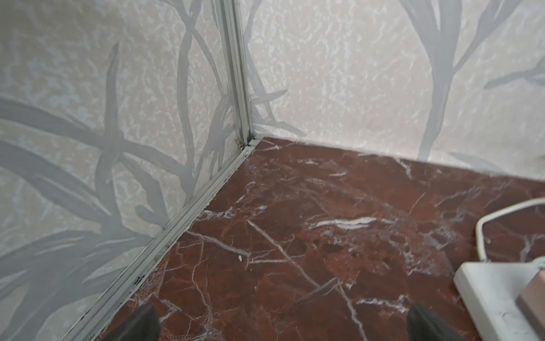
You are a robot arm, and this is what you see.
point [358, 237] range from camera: 13 inches
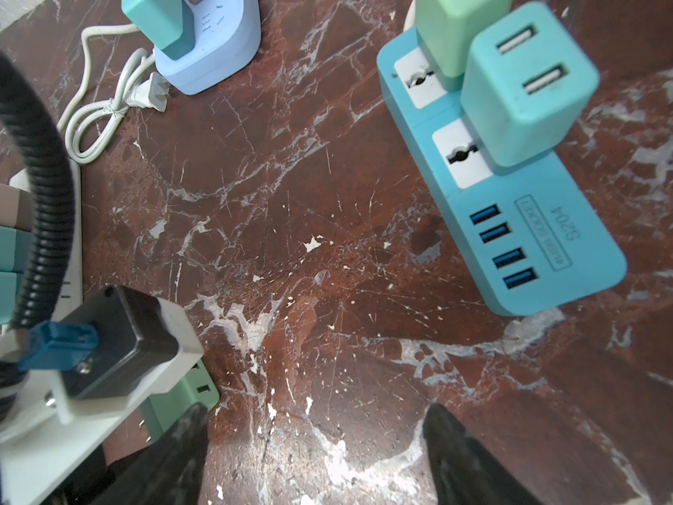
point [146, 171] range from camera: 11 inches
